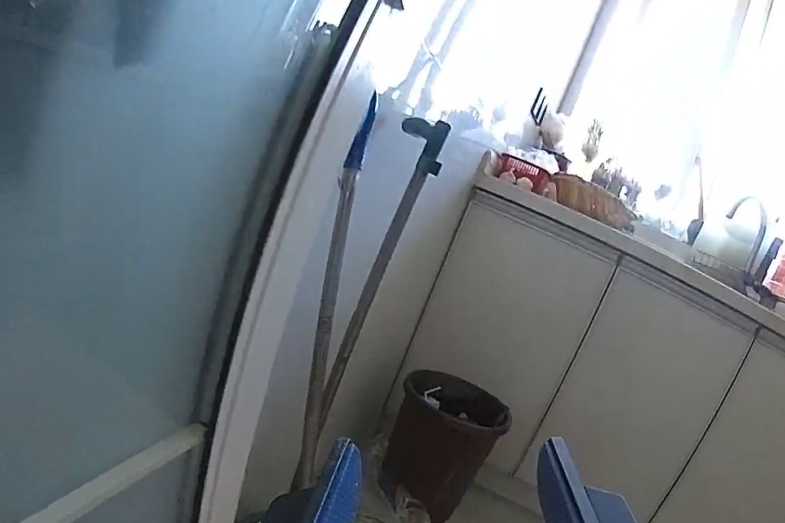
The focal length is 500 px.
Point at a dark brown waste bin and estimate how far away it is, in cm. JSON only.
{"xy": [439, 443], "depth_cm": 103.9}
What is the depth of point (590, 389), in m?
1.22
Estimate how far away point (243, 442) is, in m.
0.46
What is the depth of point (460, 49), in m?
0.77
